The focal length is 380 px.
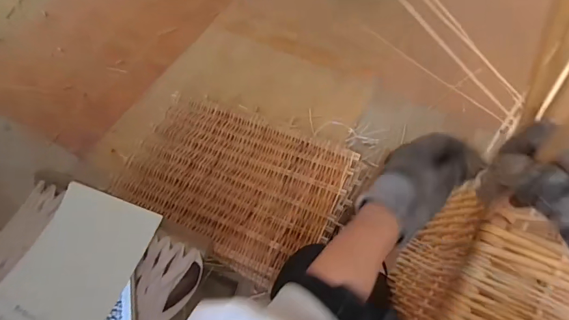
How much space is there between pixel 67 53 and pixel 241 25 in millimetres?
549

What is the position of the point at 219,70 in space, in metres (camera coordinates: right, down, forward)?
(-0.194, -0.266, 1.132)

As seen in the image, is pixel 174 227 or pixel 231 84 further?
pixel 231 84

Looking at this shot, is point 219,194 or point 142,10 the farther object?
point 142,10

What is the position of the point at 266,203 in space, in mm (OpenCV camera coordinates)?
(-39, 95, 822)

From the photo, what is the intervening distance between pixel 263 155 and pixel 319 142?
135 mm

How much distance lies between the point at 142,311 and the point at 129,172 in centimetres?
45.4

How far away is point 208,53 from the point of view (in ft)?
3.769

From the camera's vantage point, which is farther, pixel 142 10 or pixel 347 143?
pixel 142 10

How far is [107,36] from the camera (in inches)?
47.93

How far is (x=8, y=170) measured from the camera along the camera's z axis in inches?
38.40

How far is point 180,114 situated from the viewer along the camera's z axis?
95.6cm

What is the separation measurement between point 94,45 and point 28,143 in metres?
0.373

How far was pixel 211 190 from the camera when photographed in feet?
2.759

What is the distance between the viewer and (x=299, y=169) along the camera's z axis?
859 mm

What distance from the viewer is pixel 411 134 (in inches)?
39.02

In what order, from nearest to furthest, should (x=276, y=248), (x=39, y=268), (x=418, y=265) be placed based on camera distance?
(x=418, y=265), (x=39, y=268), (x=276, y=248)

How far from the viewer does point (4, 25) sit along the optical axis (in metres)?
1.257

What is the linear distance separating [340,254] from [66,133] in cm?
98.9

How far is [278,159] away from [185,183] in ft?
0.708

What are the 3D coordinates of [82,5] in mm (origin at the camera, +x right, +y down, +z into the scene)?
(-667, -510, 1257)

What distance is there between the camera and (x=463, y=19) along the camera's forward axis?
4.776 ft

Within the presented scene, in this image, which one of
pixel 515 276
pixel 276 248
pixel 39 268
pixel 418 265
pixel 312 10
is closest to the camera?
pixel 515 276
